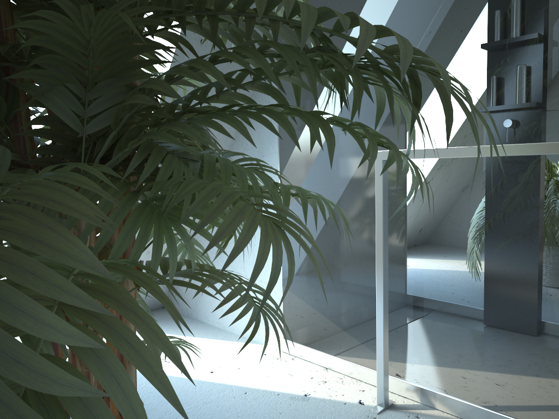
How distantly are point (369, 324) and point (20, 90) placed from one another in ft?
4.82

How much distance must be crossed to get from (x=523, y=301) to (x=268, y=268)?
1.08m

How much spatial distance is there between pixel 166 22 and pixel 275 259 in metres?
0.34

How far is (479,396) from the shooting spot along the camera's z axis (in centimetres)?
151

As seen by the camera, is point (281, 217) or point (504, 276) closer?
point (281, 217)

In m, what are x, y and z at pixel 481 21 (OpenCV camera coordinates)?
(0.59, -0.55, 1.41)

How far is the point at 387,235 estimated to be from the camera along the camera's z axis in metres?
1.58

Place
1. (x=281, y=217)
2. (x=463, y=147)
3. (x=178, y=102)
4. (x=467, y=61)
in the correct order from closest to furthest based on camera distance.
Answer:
(x=281, y=217), (x=178, y=102), (x=463, y=147), (x=467, y=61)

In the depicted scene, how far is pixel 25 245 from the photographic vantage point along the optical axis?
0.87ft

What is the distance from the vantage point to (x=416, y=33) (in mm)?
1561

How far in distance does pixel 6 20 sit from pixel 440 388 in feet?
5.13

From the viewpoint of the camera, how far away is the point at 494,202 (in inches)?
56.1

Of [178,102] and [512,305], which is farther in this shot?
[512,305]

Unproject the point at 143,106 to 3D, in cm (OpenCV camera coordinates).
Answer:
(-16, -12, 58)

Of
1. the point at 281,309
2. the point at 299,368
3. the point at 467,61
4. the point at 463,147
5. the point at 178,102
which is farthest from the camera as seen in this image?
the point at 281,309

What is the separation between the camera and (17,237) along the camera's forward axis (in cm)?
27

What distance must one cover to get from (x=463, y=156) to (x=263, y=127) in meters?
0.99

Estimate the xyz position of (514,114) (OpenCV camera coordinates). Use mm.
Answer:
(662, -268, 1364)

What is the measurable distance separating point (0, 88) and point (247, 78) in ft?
5.20

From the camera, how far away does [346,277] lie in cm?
185

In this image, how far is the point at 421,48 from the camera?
1.55 meters

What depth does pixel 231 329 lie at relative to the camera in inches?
95.0

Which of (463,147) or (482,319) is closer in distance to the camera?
(463,147)
